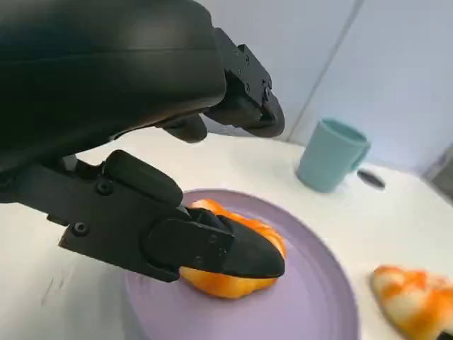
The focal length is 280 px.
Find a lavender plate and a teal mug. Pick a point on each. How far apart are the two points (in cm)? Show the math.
Lavender plate: at (310, 304), depth ≈ 24.7 cm
Teal mug: at (337, 149), depth ≈ 38.2 cm
Gap across the image ≈ 16.7 cm
Depth gap = 38.2 − 24.7 = 13.5 cm
Distance = √(gap across the image² + depth gap²) = √(16.7² + 13.5²) = 21.5 cm
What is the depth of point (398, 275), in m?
0.281
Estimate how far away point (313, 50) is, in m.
0.424
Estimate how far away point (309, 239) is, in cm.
29.6
